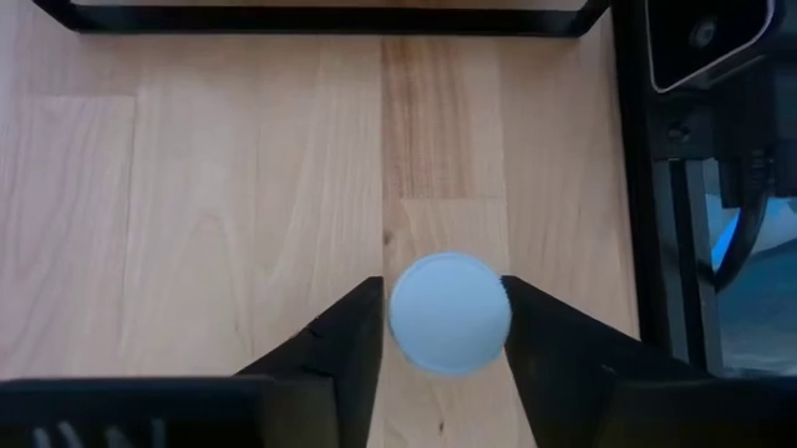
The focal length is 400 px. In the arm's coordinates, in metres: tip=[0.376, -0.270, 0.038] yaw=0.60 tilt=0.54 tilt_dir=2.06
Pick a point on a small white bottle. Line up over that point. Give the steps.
Small white bottle: pixel (451, 315)
Going straight down, the gripper lands at: (439, 298)
Error right in the image ~ -0.001 m
Error up in the image ~ -0.004 m
Image right, in the arm's axes = (cos(yaw), sin(yaw)) = (cos(0.60), sin(0.60)) = (0.825, 0.565)
Image up, in the arm's axes = (-sin(yaw), cos(yaw)) = (-0.565, 0.825)
Move = error right * image right + error up * image up = -0.001 * (0.825, 0.565) + (-0.004) * (-0.565, 0.825) = (0.001, -0.004) m
Target = tip + move = (0.376, -0.270) + (0.001, -0.004) = (0.377, -0.274) m
Distance to move = sqrt(0.001**2 + (-0.004)**2) = 0.004 m
Lined up before the move (within 0.02 m)? 0.004 < 0.02, so yes
